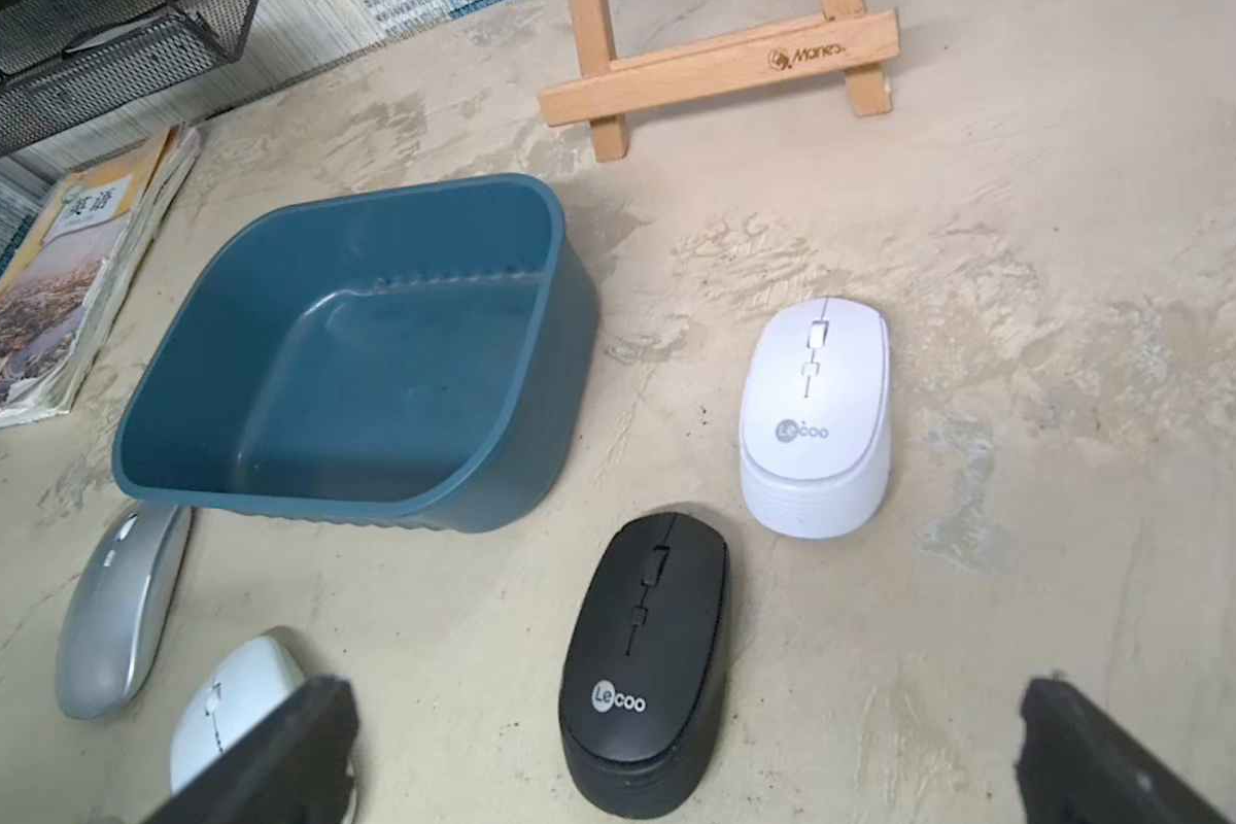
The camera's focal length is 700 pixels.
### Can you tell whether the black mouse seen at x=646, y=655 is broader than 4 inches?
No

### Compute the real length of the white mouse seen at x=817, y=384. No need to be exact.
Around 4 inches long.

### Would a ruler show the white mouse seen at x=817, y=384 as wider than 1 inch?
Yes

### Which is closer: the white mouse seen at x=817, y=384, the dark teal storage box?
The white mouse, it seems.

